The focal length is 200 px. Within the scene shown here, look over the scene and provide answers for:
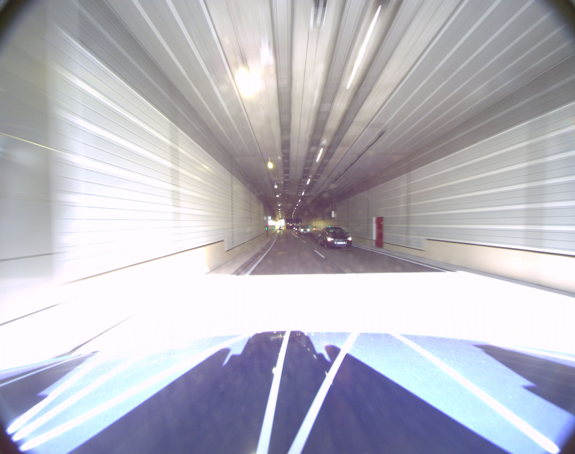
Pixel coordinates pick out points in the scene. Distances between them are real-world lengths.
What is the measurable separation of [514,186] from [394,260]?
4743 millimetres

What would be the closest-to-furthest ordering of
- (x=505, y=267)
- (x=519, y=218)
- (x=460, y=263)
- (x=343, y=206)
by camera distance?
(x=519, y=218)
(x=505, y=267)
(x=460, y=263)
(x=343, y=206)

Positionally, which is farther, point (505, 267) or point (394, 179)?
point (394, 179)

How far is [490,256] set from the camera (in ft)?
18.7

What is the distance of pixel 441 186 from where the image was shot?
7507 millimetres

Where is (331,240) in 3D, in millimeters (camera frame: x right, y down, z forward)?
(2852, 747, 13489)

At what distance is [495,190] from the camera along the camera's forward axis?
556cm

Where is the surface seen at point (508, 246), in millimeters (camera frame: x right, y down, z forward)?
(5683, 451, 5211)

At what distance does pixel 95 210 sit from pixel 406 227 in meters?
11.0

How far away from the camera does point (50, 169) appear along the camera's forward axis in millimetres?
2328

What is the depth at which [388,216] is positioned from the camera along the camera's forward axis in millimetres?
11541

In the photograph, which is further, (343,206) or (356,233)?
(343,206)

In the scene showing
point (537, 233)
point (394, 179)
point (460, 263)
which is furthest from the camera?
point (394, 179)

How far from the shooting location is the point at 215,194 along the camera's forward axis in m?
7.63

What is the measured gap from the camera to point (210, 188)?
280 inches

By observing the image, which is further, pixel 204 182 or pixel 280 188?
pixel 280 188

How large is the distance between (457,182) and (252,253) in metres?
10.2

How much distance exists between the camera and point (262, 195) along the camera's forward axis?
21.3 metres

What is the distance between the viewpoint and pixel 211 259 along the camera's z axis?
716cm

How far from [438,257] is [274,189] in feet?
44.8

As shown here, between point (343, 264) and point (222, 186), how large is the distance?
6056 mm

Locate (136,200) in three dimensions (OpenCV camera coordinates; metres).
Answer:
(-2.74, -0.52, 3.65)

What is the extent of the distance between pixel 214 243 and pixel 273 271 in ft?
7.99
